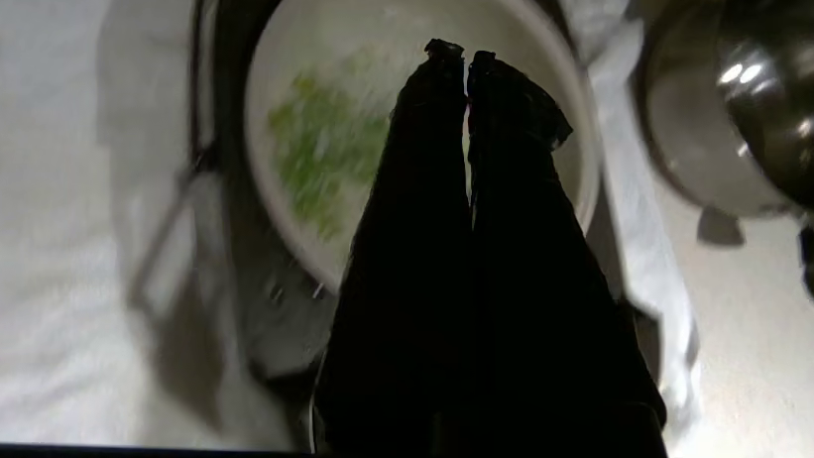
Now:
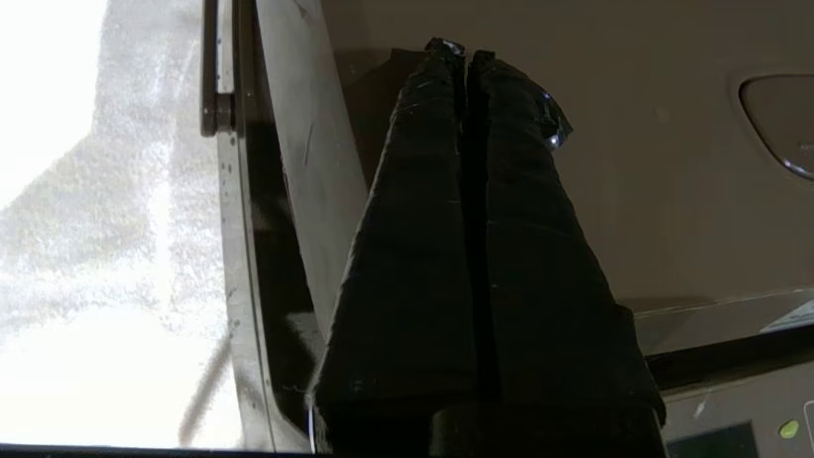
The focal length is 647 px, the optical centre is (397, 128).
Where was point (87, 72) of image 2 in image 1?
[72, 86]
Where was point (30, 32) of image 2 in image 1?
[21, 50]
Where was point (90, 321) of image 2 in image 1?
[83, 293]
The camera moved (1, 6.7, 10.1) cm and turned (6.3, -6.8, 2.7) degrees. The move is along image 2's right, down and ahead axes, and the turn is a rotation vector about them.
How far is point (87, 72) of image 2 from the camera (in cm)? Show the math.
Match in image 1: (72, 86)
Lens distortion: small
With the camera's turn undone = (72, 86) rotated by (-6.3, 6.8, -2.7) degrees = (163, 170)
Shift in y = 170 - 72 = 98 px
Pixels from centre = 170 - 128 = 42 px
Depth = (focal length · move down - pixels from centre · move ahead) / shift = (647 · 6.7 - 42 · 10.1) / 98 = (4334.9 - 424.2) / 98 = 3910.7 / 98 = 39.9 cm
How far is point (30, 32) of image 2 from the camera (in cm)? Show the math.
Match in image 1: (21, 50)
Lens distortion: small
With the camera's turn undone = (21, 50) rotated by (-6.3, 6.8, -2.7) degrees = (118, 139)
Shift in y = 139 - 32 = 107 px
Pixels from centre = 139 - 128 = 11 px
Depth = (focal length · move down - pixels from centre · move ahead) / shift = (647 · 6.7 - 11 · 10.1) / 107 = (4334.9 - 111.1) / 107 = 4223.8 / 107 = 39.5 cm
